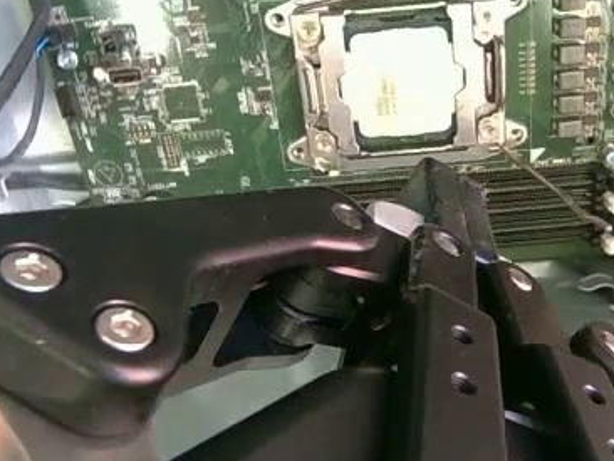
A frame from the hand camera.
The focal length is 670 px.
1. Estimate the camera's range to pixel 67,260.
Roughly 0.078 m.
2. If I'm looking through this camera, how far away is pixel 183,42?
Roughly 0.278 m.
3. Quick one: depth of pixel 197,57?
Roughly 0.280 m.
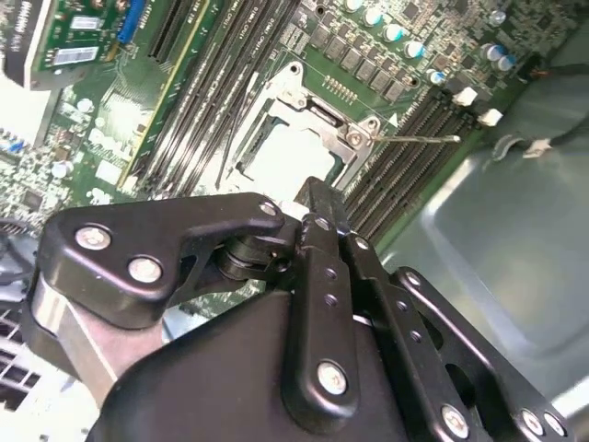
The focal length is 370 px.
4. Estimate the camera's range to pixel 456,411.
Roughly 0.068 m.
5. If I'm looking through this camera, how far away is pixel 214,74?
Roughly 0.205 m.
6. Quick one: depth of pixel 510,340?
Roughly 0.146 m.
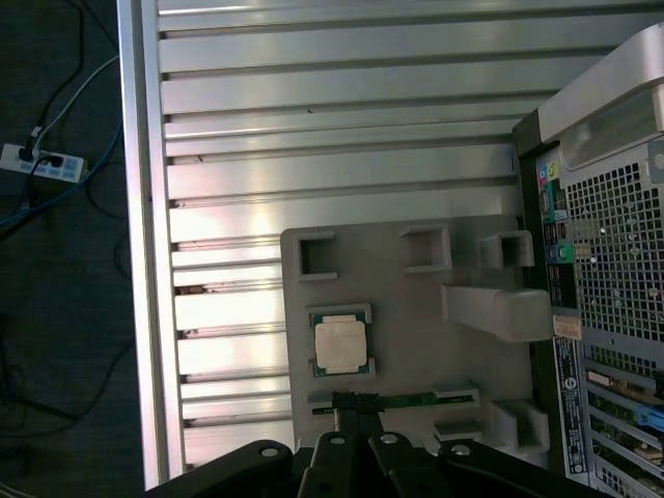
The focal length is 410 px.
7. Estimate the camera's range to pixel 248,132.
Roughly 0.378 m.
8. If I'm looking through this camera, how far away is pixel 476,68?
Roughly 0.385 m.
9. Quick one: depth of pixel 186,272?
Roughly 0.372 m.
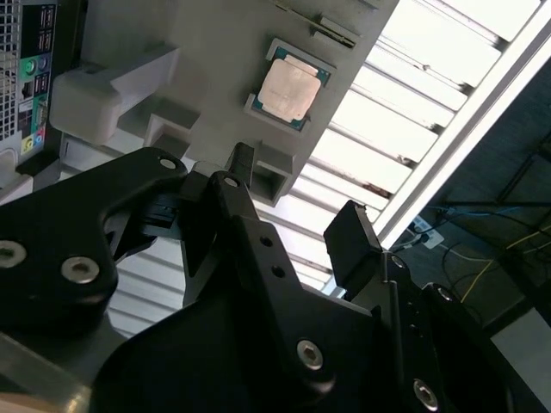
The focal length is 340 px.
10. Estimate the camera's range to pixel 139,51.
Roughly 0.282 m.
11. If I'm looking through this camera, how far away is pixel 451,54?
Roughly 0.280 m.
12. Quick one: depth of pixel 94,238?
Roughly 0.069 m.
